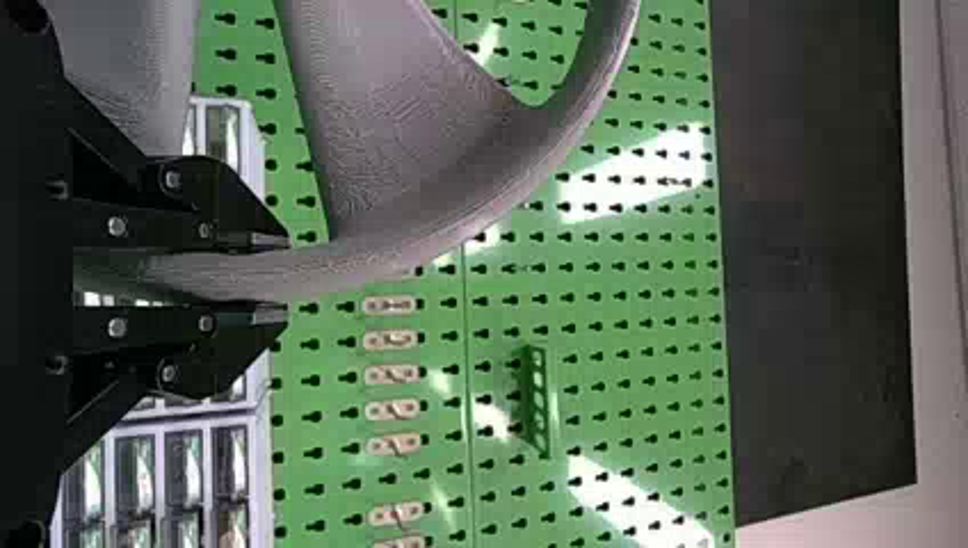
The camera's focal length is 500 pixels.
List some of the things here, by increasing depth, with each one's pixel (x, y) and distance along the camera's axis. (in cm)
green pegboard: [558, 377], 78.2 cm
black panel: [809, 92], 106.2 cm

